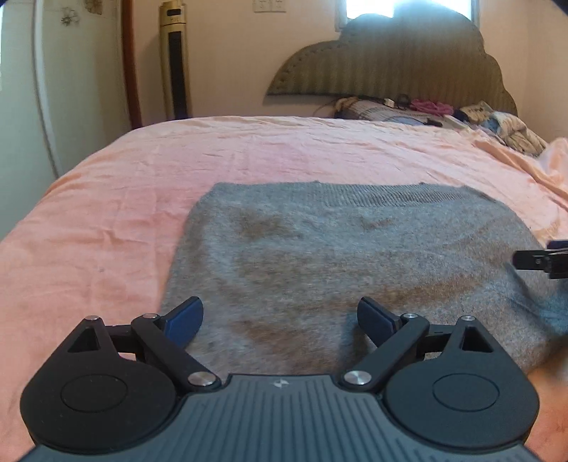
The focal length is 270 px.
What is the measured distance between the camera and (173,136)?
1.706 ft

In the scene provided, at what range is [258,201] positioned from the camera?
0.27 m

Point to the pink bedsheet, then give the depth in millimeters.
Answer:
(106, 213), 271 millimeters

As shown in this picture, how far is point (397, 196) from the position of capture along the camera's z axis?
0.28 m

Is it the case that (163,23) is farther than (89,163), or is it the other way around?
(163,23)

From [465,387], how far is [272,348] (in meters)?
0.11

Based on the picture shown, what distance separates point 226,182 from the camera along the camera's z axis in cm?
31.3

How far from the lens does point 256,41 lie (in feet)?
3.52

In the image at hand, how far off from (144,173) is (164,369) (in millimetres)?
368

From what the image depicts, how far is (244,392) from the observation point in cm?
5.5

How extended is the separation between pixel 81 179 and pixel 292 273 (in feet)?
1.35

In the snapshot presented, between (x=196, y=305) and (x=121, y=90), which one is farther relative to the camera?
(x=121, y=90)

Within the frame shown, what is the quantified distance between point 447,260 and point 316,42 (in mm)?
1390

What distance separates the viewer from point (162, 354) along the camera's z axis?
0.228 ft

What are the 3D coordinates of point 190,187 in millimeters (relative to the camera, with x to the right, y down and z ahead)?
(-113, -62, 320)

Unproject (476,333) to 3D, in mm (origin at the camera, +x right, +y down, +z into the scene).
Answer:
(69, 34, 70)

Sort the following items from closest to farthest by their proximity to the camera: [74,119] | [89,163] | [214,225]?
1. [214,225]
2. [89,163]
3. [74,119]

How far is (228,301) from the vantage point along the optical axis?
0.16 metres
